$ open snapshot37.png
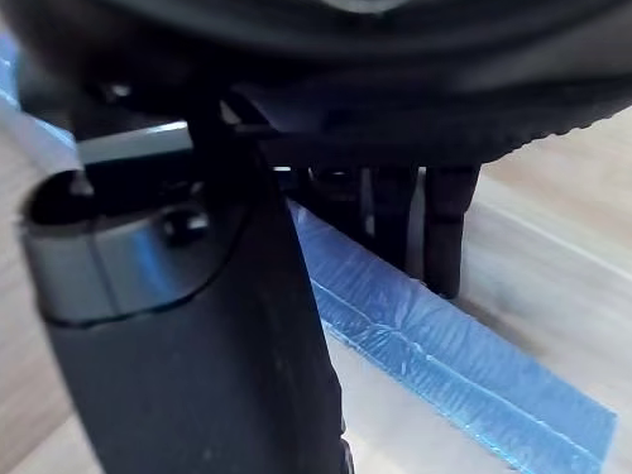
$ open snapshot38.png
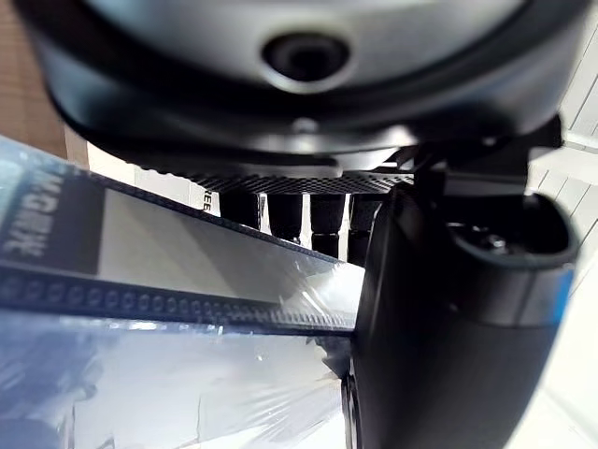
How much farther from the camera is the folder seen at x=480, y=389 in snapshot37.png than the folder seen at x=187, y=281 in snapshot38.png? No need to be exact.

35 mm.

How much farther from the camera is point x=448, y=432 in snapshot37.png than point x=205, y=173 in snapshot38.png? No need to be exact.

35 mm.

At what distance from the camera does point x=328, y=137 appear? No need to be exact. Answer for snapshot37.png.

Approximately 63 mm.

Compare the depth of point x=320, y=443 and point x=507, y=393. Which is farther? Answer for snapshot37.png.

Point x=507, y=393.

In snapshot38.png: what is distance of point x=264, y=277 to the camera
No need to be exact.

Approximately 78 mm.

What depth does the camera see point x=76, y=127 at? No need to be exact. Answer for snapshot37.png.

Approximately 51 mm.

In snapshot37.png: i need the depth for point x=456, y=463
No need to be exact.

Approximately 113 mm.

